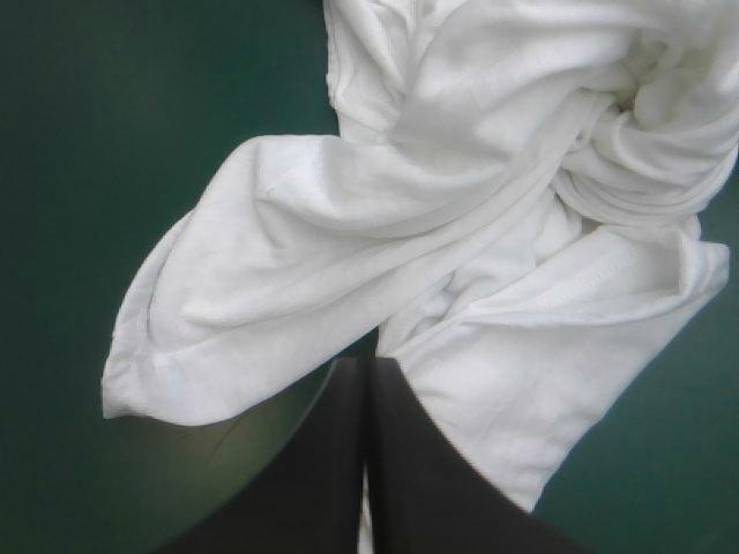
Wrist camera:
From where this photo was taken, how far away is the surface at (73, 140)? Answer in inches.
approx. 11.1 in
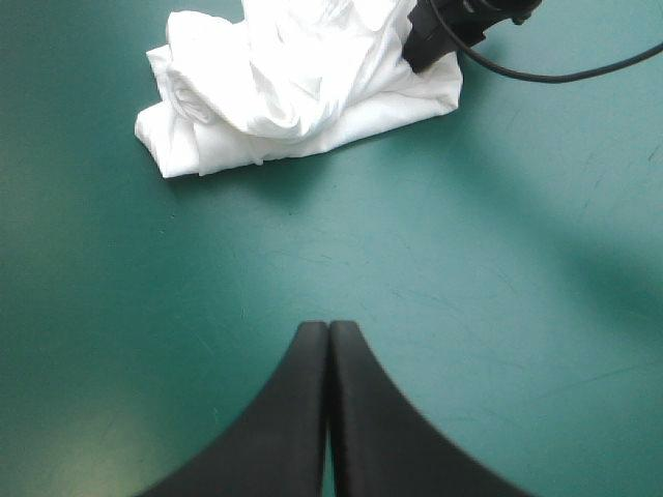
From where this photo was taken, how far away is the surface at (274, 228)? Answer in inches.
approx. 15.4 in
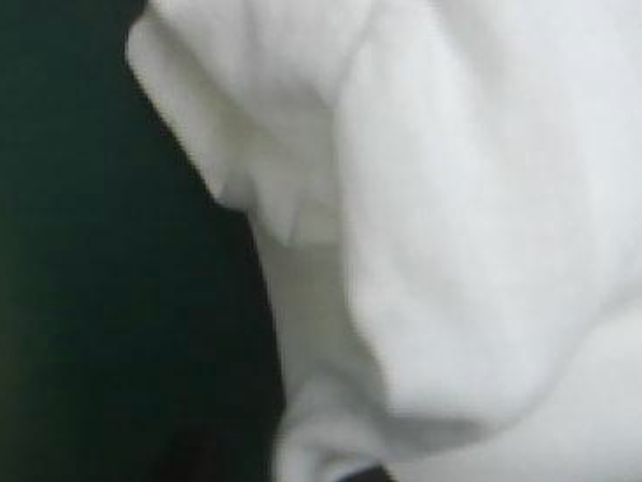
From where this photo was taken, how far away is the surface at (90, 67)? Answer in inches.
approx. 5.7 in
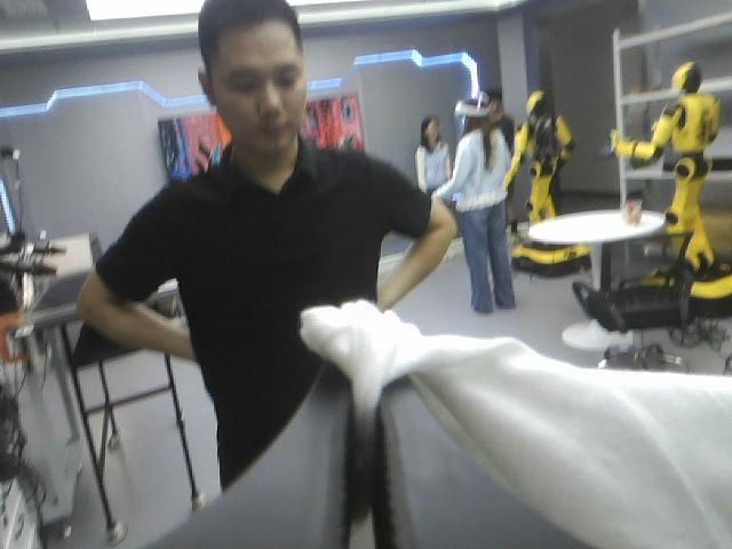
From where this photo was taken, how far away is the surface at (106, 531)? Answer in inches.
approx. 107.7 in
